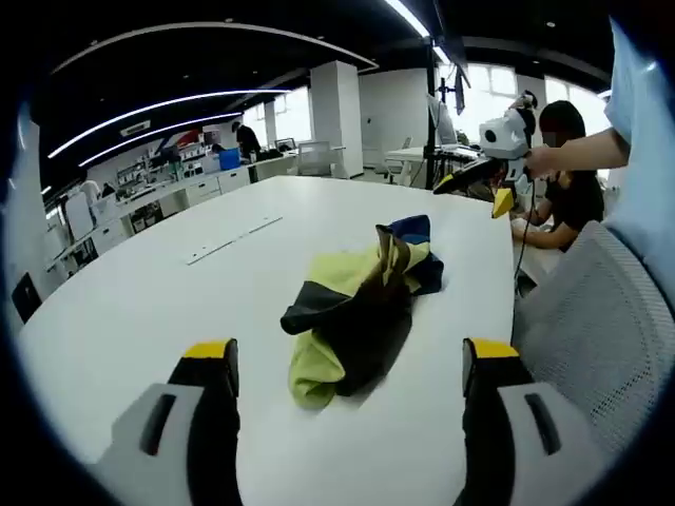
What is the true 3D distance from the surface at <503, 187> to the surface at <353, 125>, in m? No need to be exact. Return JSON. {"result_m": 4.56}
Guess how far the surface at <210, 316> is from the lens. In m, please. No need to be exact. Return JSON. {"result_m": 0.27}
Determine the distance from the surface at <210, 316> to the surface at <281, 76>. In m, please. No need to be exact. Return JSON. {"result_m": 5.64}
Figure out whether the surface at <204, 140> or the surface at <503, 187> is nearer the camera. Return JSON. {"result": "surface at <503, 187>"}
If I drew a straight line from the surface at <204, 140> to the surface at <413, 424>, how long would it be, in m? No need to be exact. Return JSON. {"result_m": 5.63}
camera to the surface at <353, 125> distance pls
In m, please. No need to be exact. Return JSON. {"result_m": 4.11}
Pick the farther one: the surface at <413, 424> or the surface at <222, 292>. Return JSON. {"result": "surface at <222, 292>"}
